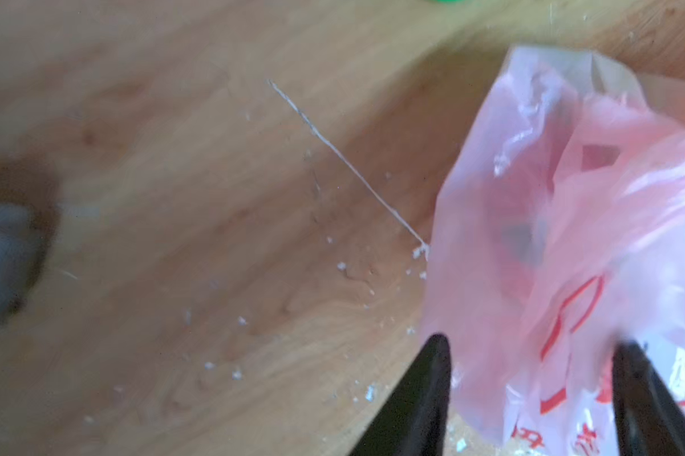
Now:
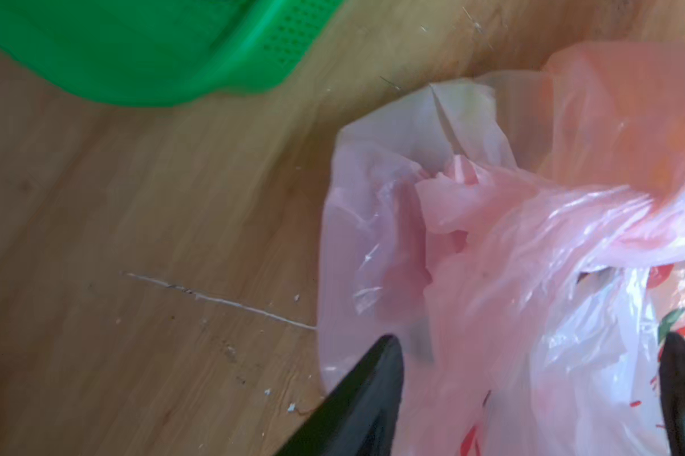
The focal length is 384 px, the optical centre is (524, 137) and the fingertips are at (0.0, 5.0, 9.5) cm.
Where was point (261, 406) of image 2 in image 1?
[319, 249]
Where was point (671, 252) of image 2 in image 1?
out of view
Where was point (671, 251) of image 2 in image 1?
out of view
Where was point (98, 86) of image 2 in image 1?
out of view
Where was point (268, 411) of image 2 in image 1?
[322, 257]
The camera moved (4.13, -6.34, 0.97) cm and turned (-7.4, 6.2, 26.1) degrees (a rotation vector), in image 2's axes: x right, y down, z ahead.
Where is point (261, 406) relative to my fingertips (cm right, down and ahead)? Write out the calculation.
In image 1: (319, 249)
Lens distortion: small, but non-square pixels can throw off triangulation
Depth: about 24.7 cm
Right of the camera: about -17.0 cm
Down from the camera: about 16.3 cm
From the fingertips = (right, down, depth) - fingertips = (-17.0, 16.3, 24.7) - (0.0, 5.0, 9.5) = (-17.0, 11.3, 15.2) cm
Would closing now pinch that exact spot? no
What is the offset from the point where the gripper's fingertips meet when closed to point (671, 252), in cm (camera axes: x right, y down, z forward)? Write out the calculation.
In image 1: out of view, so can't triangulate
Depth: about 13.2 cm
Right of the camera: about 5.1 cm
Down from the camera: about 3.7 cm
From the fingertips = (right, down, depth) - fingertips = (5.1, 3.7, 13.2) - (0.0, 5.0, 9.5) = (5.1, -1.3, 3.7) cm
Would closing now pinch that exact spot? no
